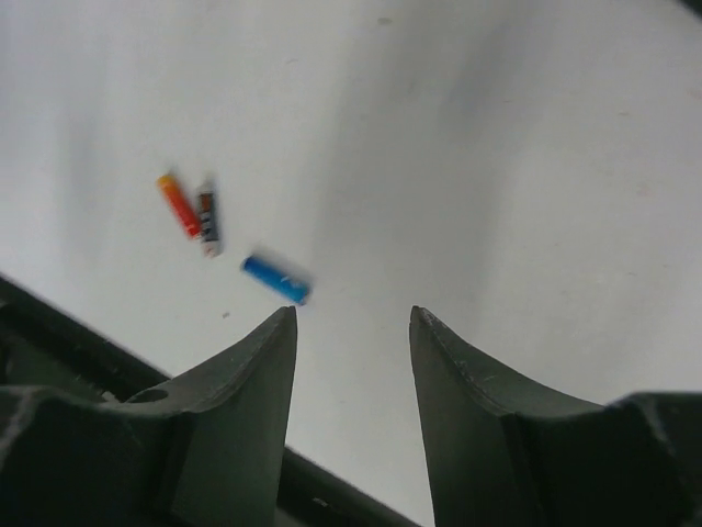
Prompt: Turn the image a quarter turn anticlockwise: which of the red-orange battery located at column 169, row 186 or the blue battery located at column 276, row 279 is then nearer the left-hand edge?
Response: the red-orange battery

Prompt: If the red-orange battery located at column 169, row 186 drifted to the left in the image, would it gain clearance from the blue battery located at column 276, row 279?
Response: yes

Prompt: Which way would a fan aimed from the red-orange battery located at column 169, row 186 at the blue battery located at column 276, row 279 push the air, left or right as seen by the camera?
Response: right

